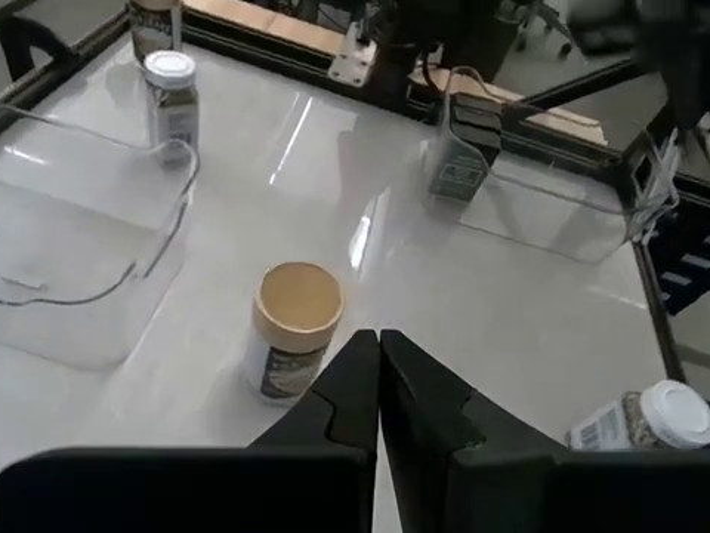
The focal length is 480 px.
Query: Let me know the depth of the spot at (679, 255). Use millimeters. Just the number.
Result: 749
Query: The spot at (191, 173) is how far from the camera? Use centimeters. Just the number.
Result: 50.8
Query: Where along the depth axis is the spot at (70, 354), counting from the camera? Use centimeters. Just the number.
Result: 35.8
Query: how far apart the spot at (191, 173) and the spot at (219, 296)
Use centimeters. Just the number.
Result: 16.2
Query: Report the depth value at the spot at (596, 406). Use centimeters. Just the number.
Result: 44.8
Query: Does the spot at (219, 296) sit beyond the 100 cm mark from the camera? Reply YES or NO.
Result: NO
